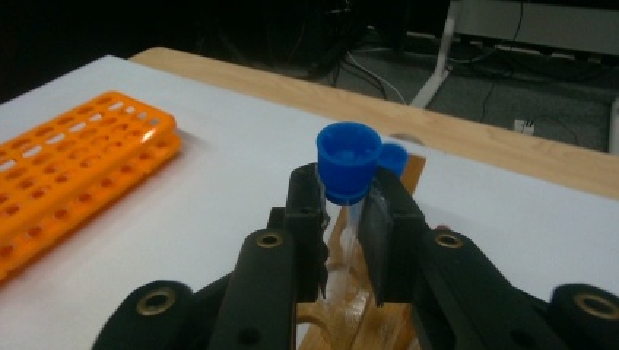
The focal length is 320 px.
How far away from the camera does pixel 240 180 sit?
0.325 meters

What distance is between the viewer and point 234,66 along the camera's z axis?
556mm

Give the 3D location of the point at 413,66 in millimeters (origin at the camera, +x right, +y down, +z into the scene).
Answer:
(584, -602, 1760)

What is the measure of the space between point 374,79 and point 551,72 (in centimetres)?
89.5

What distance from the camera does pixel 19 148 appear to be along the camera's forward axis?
0.307m

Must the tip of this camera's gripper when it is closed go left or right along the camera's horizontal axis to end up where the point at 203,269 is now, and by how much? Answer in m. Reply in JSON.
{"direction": "left", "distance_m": 0.094}

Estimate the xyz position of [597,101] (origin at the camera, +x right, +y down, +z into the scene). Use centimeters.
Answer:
(130.3, -33.0, 142.2)

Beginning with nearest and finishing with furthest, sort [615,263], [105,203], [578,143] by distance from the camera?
[615,263]
[105,203]
[578,143]

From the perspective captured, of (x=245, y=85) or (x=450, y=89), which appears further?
(x=450, y=89)

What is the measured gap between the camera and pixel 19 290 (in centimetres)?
25.3

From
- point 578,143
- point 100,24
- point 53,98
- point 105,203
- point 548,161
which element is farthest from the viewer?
point 578,143

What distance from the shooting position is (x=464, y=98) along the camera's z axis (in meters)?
1.507

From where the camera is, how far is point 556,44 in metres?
1.287

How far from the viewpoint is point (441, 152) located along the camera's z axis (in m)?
0.334

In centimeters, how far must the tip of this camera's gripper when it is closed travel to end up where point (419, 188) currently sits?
21.1

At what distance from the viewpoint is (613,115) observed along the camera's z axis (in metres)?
1.283

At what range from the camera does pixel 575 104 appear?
55.75 inches

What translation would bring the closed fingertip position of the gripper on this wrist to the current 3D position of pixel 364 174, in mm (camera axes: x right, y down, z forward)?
(4, -7, -41)

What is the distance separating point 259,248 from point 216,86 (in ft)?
1.618

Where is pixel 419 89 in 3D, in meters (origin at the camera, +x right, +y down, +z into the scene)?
(0.557, -0.426, 1.591)

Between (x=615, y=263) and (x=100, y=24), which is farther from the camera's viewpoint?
(x=100, y=24)

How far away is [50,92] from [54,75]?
2.228ft

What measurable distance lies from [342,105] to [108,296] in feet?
1.127

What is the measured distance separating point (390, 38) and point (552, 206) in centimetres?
161.9

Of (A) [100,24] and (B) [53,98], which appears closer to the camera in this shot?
(B) [53,98]

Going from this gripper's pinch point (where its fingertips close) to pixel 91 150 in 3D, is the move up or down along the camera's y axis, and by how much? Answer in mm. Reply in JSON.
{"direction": "up", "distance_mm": 29}

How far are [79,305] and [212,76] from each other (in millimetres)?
397
